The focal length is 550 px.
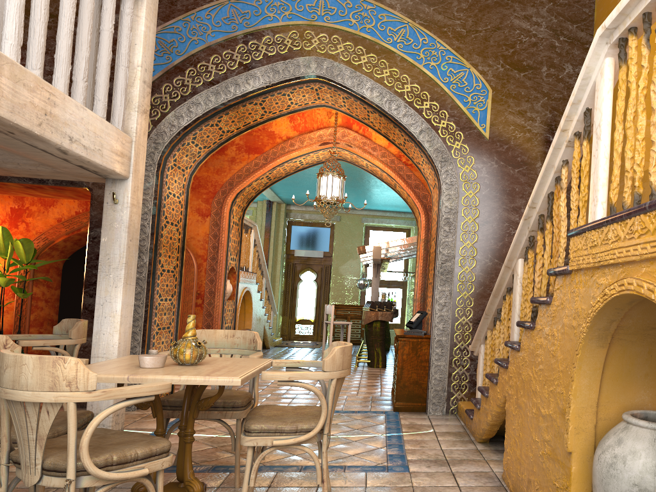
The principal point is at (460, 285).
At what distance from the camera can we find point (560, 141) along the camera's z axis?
3.75 m

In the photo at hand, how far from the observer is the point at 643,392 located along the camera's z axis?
10.5ft

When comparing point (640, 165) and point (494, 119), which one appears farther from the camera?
point (494, 119)

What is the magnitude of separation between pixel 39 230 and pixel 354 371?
20.2 ft

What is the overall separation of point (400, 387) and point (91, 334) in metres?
3.89

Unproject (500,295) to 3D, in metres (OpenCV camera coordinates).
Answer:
(0.41, 0.10, 5.42)

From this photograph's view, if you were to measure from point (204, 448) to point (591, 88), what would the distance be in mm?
4628

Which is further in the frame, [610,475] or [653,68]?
[610,475]

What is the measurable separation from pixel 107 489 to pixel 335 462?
2.43m

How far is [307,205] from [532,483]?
15.5 m

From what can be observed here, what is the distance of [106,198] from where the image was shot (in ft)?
15.8

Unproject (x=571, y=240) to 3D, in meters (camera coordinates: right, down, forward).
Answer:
(0.73, -0.29, 3.59)

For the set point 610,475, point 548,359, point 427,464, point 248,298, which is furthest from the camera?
point 248,298

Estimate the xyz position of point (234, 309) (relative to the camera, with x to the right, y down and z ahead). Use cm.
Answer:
(-450, 48, 1095)

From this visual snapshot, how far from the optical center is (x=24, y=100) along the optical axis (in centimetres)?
340

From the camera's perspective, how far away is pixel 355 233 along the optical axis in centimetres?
1806

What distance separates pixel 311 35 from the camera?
23.7 ft

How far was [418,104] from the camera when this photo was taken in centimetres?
740

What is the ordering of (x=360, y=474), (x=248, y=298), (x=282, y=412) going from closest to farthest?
(x=282, y=412), (x=360, y=474), (x=248, y=298)

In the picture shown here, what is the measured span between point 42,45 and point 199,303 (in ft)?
22.7

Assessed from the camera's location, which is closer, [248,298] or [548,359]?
[548,359]

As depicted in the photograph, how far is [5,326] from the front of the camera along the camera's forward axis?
948 cm

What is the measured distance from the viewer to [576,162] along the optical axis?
3.61 meters
